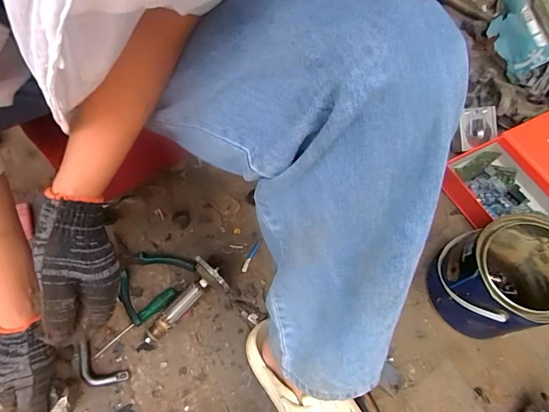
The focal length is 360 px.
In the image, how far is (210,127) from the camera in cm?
32.2

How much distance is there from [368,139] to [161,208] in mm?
518

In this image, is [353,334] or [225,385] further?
[225,385]

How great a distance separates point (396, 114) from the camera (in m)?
0.224

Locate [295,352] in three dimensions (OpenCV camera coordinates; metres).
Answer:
(0.025, 0.174, 0.425)

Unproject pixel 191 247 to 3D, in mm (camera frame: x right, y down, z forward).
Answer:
(-151, 76, 643)

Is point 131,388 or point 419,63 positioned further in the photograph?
point 131,388

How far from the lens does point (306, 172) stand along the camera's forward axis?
0.902 ft

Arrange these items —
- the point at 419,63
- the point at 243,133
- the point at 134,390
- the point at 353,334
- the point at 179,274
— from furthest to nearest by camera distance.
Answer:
the point at 179,274
the point at 134,390
the point at 353,334
the point at 243,133
the point at 419,63

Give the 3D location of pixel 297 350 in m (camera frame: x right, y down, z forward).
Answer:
(0.027, 0.170, 0.422)

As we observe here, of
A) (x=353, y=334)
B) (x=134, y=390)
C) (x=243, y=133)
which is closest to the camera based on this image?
(x=243, y=133)

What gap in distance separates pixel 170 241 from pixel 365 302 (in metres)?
0.424

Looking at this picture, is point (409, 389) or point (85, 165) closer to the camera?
point (85, 165)

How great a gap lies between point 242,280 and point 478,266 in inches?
13.96

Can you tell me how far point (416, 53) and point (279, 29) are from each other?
0.303ft

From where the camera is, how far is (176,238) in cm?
65.0

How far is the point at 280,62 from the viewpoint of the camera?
245 millimetres

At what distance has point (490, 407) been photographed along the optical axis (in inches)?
20.82

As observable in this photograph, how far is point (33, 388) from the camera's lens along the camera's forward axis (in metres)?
0.346

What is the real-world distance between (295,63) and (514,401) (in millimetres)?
578

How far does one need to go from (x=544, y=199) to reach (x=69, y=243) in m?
0.786

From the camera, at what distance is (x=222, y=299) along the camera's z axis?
1.956 ft

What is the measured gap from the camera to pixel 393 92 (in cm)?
21.8
